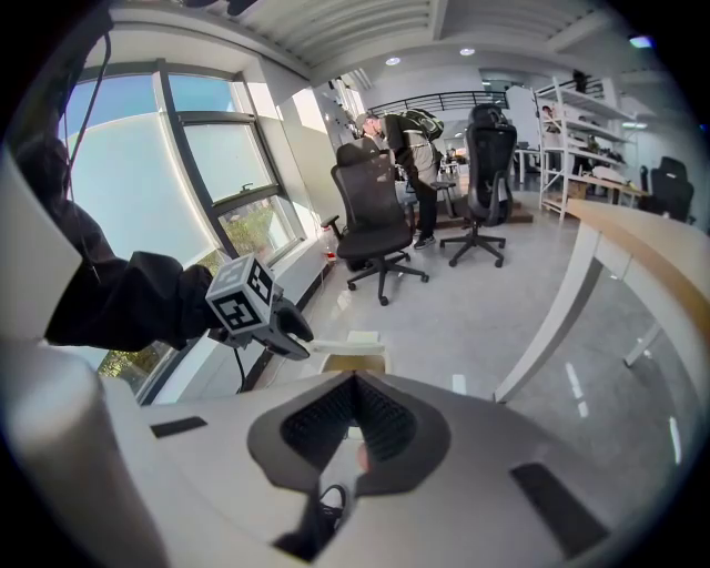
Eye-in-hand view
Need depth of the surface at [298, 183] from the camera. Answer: I'd say 59.3 inches.
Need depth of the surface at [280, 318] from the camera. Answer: I'd say 11.5 inches.
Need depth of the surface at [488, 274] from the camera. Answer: I'd say 43.2 inches.
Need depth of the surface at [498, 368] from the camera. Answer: I'd say 23.6 inches.
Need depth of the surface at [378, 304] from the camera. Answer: I'd say 47.9 inches.
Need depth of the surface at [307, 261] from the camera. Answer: I'd say 61.1 inches.
